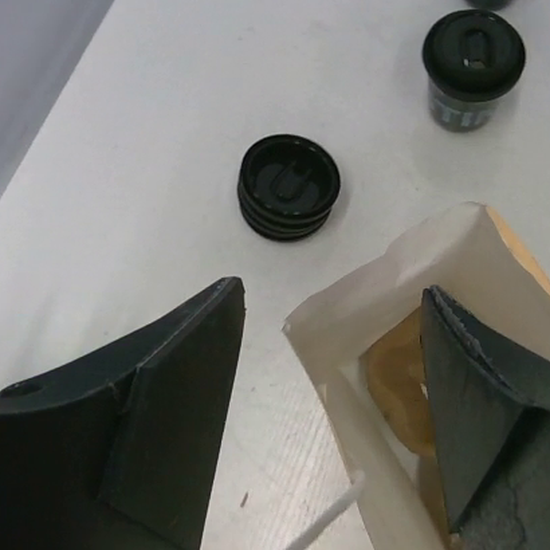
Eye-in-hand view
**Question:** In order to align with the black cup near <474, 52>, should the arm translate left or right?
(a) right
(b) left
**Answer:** a

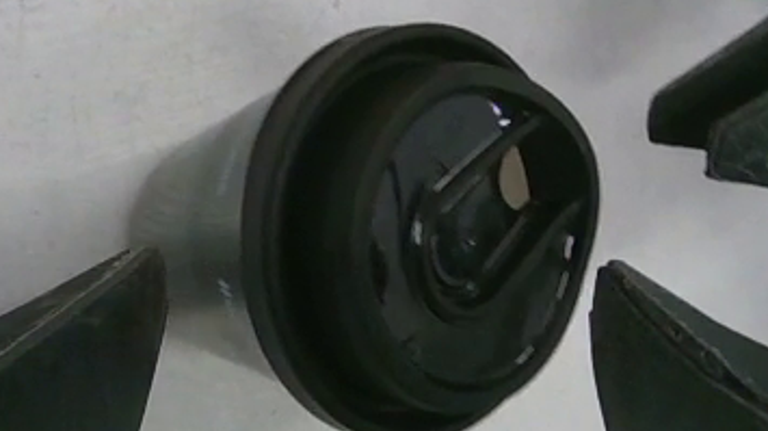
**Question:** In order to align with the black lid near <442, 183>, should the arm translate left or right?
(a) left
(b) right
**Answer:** b

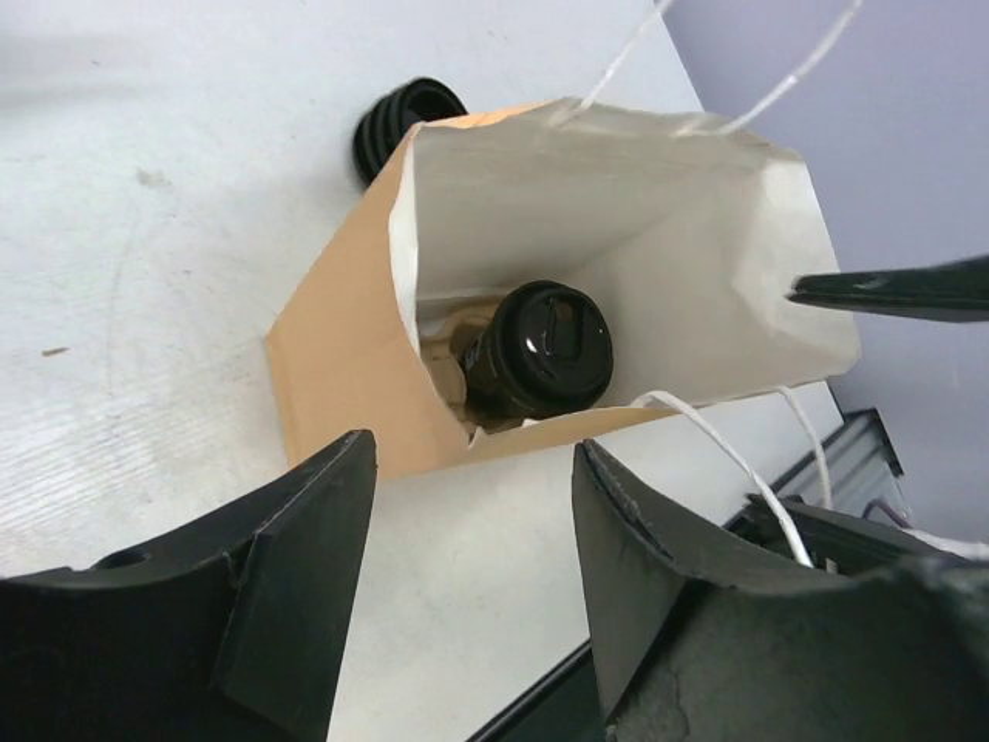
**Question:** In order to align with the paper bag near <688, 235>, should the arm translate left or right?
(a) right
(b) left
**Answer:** a

